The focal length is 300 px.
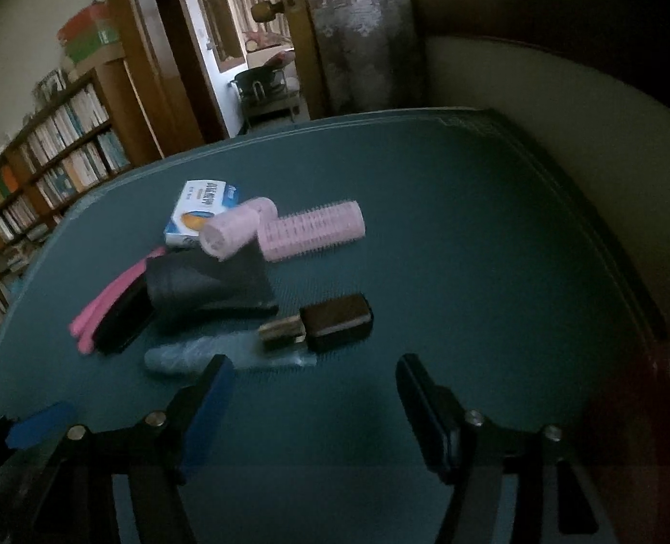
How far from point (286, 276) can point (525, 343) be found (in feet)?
0.515

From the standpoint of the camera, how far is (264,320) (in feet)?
0.582

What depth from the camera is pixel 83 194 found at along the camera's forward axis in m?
1.041

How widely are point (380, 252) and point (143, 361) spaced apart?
18.1cm

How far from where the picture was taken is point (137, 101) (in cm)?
94.7

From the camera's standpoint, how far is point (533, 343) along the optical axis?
0.138 metres

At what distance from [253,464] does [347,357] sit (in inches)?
2.94

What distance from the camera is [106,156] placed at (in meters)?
0.972

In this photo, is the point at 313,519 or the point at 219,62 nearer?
the point at 313,519

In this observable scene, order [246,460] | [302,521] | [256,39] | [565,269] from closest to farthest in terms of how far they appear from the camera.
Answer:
[302,521] → [246,460] → [565,269] → [256,39]

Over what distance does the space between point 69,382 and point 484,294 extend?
0.317 metres

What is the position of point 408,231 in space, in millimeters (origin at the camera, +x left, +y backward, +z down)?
(-54, -212, -29)

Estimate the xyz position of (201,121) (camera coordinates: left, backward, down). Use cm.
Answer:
(105.7, -200.8, -123.5)

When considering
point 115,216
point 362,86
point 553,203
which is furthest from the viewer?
point 362,86

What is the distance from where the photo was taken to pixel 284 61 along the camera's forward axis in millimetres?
2197

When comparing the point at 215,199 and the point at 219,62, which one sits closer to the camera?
the point at 215,199

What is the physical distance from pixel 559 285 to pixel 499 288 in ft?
0.163

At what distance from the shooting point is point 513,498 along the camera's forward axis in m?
0.086

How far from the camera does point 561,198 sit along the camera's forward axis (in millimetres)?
216

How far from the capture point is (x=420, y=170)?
0.266m

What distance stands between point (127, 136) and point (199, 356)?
4.183ft

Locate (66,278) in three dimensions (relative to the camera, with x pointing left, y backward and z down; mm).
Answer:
(327, -253, 4)
